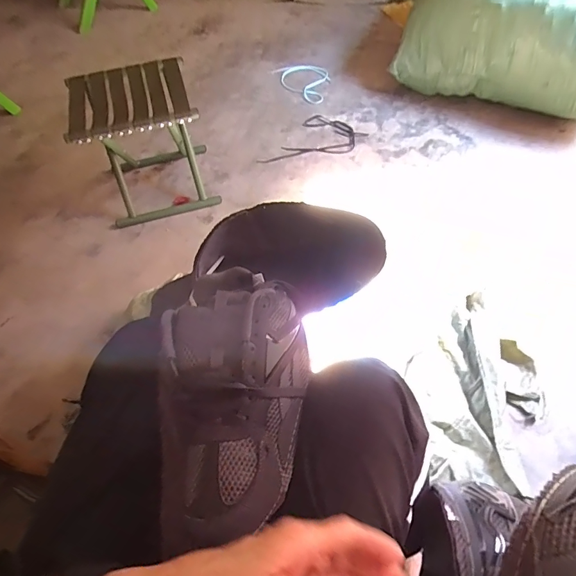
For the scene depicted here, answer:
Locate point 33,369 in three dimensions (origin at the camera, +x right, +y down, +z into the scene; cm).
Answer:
(-59.3, 18.9, 92.0)

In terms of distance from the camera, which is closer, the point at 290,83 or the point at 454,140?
the point at 454,140

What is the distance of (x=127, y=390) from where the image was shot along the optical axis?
419mm

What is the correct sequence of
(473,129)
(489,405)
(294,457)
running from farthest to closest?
(473,129) → (489,405) → (294,457)

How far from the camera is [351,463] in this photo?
323 millimetres

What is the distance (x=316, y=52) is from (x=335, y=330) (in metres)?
1.483

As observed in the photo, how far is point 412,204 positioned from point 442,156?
0.713 ft

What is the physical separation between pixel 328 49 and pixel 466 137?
0.838m

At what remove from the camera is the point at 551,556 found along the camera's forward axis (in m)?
0.211

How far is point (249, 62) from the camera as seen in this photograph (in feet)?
5.588

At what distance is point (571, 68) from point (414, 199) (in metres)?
0.562

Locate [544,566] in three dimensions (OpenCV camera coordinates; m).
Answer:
(0.137, 0.148, 0.211)

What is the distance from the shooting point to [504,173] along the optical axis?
3.995ft

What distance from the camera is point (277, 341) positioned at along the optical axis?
1.152 ft

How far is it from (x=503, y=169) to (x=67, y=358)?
1.337 meters

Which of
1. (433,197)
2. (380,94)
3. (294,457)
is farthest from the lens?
(380,94)

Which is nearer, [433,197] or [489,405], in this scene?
[489,405]

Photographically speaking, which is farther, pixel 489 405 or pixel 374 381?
pixel 489 405

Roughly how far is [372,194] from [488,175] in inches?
14.16

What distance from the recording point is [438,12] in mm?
1284

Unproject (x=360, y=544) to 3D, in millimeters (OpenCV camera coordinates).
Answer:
(47, 167, 257)

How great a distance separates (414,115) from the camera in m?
1.412

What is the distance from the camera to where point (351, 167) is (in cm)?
127.4
